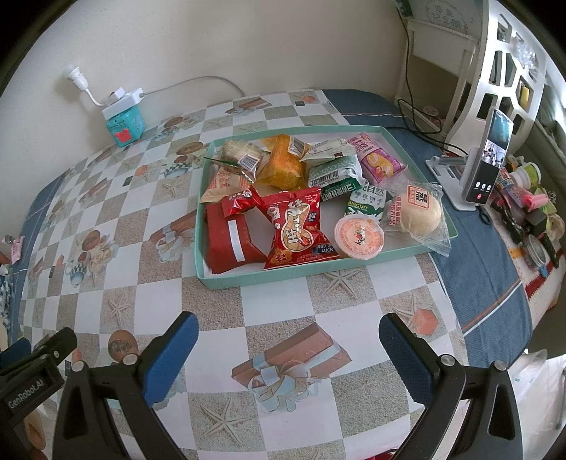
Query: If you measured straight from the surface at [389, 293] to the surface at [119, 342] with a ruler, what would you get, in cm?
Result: 30.7cm
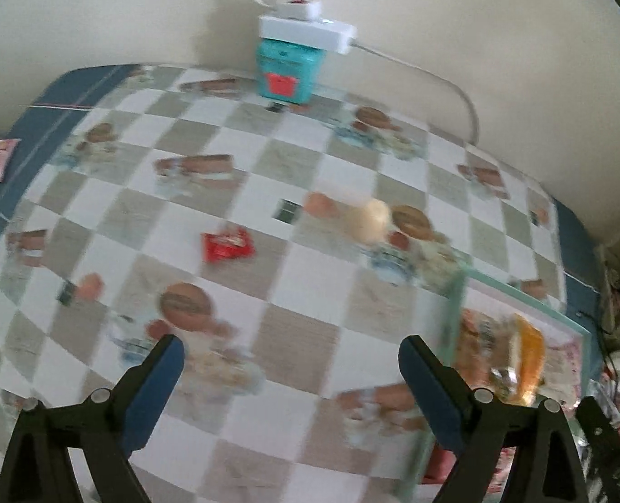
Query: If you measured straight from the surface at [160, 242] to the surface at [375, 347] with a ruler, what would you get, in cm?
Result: 22.0cm
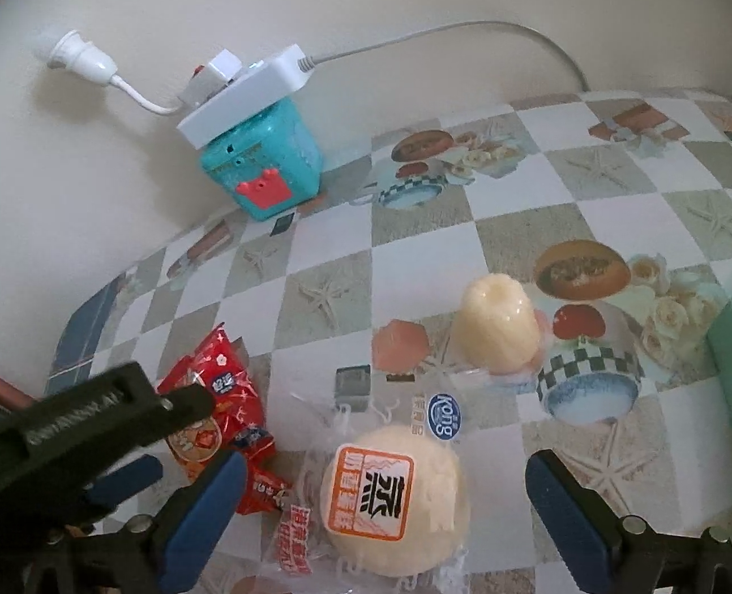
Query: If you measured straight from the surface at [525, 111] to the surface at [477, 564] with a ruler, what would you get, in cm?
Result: 32.3cm
